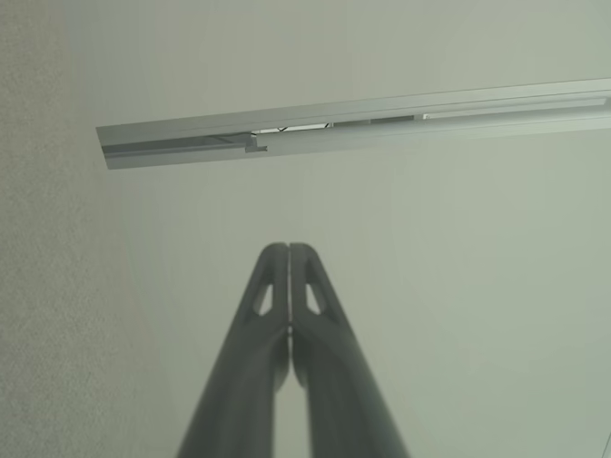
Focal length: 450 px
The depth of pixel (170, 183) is 28.5 in.
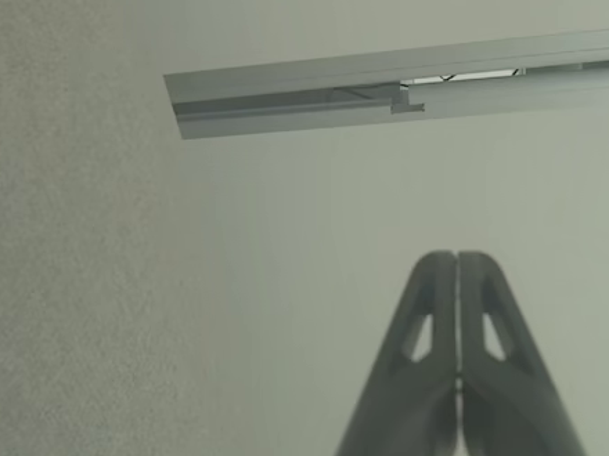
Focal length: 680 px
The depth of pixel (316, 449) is 35.9 in.
